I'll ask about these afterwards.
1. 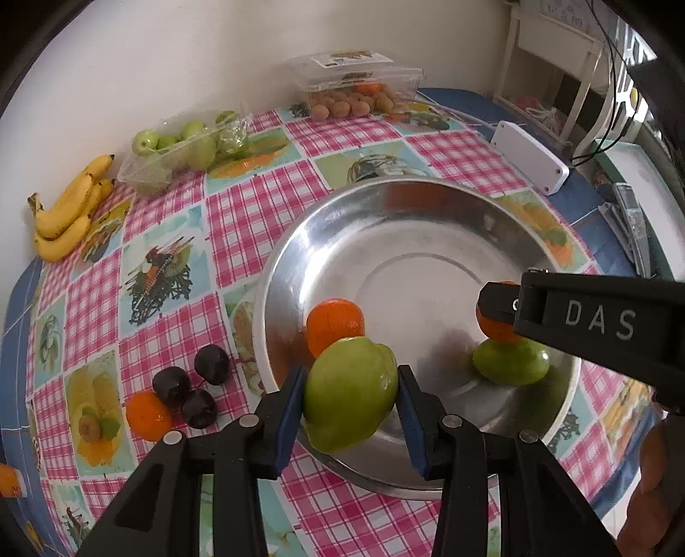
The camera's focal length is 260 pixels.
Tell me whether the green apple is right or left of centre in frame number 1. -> left
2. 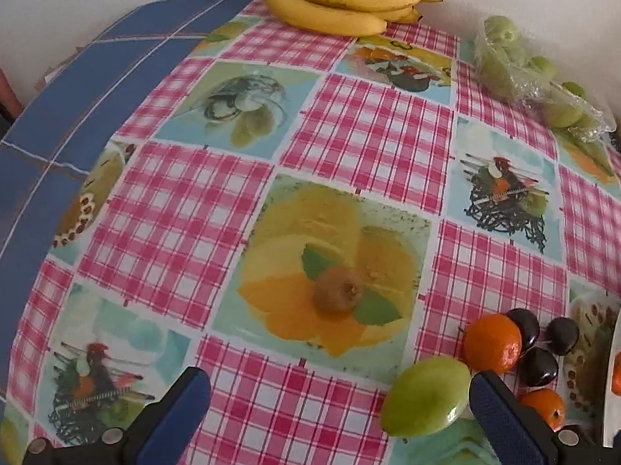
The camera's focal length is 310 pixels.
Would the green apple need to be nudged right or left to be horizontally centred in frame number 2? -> left
